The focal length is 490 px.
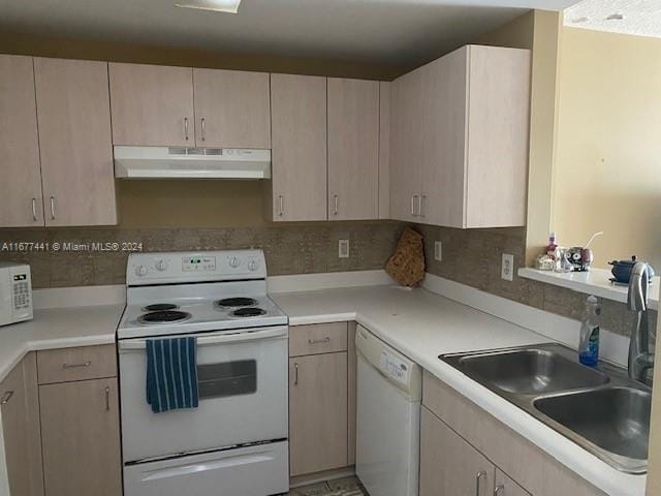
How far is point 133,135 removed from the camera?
96.7 inches

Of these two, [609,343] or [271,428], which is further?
[271,428]

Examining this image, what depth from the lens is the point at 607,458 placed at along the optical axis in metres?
1.15

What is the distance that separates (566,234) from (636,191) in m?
0.56

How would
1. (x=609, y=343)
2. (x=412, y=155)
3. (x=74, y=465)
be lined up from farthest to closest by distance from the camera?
(x=412, y=155) > (x=74, y=465) > (x=609, y=343)

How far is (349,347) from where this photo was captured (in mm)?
2576

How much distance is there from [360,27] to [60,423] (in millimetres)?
2286

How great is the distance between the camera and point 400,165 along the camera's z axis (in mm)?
2744

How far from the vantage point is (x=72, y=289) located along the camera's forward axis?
270 centimetres

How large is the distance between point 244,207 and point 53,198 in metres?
1.00

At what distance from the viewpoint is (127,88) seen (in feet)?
7.98

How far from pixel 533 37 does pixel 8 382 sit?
8.38ft

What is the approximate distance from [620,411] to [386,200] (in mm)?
1650

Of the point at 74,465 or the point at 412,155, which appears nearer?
the point at 74,465

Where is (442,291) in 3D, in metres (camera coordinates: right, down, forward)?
(0.68, 0.26, 2.97)

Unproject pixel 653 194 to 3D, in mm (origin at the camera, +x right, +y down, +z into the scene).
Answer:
(1931, -318, 2949)

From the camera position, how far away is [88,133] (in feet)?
7.89

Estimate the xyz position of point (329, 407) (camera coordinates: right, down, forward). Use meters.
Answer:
(0.00, 0.83, 2.58)

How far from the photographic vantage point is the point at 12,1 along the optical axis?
6.73 feet

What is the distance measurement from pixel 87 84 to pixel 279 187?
41.6 inches

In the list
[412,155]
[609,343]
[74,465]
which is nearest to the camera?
[609,343]

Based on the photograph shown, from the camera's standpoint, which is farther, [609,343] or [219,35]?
[219,35]

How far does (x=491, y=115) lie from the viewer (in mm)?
2131
